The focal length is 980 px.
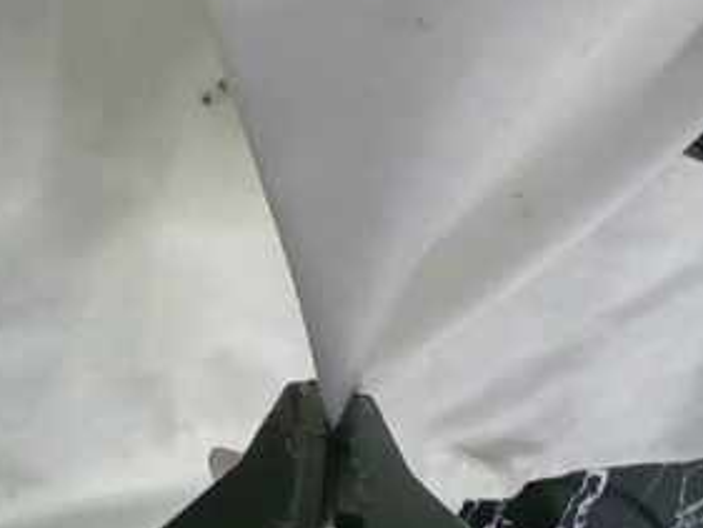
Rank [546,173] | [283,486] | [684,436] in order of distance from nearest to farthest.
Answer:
1. [283,486]
2. [546,173]
3. [684,436]

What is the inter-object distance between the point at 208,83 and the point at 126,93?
0.016m

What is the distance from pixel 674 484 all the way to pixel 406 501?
1.331ft

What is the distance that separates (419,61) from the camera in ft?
0.664

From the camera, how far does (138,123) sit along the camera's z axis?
19.0 cm

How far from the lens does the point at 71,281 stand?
0.204 m

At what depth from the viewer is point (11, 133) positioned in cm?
18.0

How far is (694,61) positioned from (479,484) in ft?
0.603

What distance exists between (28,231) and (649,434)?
0.981 ft

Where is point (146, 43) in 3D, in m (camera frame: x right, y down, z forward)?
(-0.038, -0.041, 0.182)

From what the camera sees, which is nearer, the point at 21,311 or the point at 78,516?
the point at 21,311

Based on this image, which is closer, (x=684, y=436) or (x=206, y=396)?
(x=206, y=396)

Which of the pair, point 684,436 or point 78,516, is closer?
point 78,516

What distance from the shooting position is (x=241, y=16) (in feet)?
0.601

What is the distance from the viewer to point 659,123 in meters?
0.229

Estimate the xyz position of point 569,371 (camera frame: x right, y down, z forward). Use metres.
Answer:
(0.076, 0.038, 0.342)

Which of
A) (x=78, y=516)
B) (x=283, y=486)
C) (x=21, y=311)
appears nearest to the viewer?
(x=283, y=486)

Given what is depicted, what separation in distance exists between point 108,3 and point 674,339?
265 mm

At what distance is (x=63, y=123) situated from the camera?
0.183 metres

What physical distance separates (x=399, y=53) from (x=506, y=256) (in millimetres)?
56

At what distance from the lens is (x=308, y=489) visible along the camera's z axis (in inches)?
3.98

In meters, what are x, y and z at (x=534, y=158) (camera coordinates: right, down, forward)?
(0.042, -0.024, 0.224)

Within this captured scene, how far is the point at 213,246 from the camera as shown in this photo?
21.9cm
